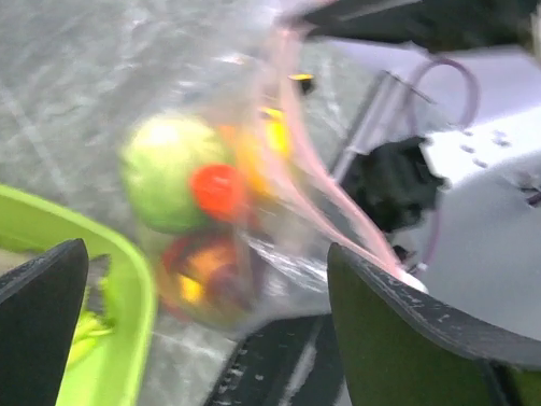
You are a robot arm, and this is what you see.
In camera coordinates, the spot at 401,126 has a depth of 71.6 cm.
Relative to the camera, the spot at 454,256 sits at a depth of 65.2 cm.
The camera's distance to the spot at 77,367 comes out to 39.7 cm.
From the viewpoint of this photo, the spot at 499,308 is 64.7 cm away.
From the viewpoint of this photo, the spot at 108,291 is 41.3 cm away.
